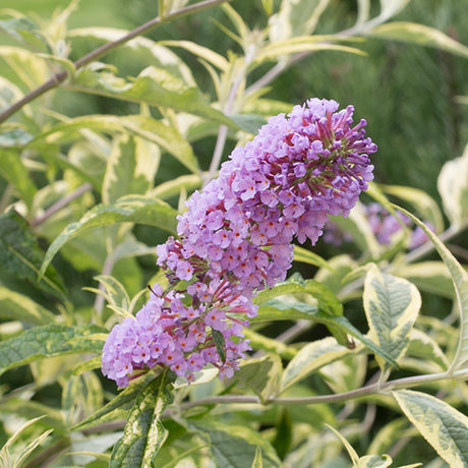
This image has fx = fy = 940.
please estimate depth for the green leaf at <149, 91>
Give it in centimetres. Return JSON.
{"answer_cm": 42.4}
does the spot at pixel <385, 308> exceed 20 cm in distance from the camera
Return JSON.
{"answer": true}
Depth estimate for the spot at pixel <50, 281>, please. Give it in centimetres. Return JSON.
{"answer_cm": 43.4}
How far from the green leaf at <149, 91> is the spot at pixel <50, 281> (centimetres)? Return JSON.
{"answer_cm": 9.8}
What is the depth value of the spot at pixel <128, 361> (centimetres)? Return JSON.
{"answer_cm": 33.7}
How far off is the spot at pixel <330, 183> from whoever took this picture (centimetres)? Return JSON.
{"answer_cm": 33.5}
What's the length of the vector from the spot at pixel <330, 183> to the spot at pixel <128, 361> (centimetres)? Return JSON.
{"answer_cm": 9.6}
